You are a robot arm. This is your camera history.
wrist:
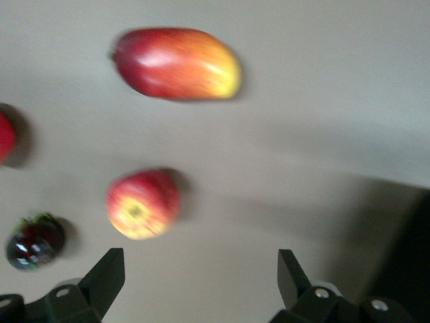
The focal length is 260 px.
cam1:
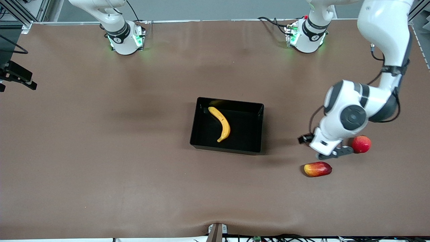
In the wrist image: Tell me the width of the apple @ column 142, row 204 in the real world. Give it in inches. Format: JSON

{"value_in": 2.9}

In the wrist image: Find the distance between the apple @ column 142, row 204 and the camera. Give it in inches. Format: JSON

{"value_in": 9.9}

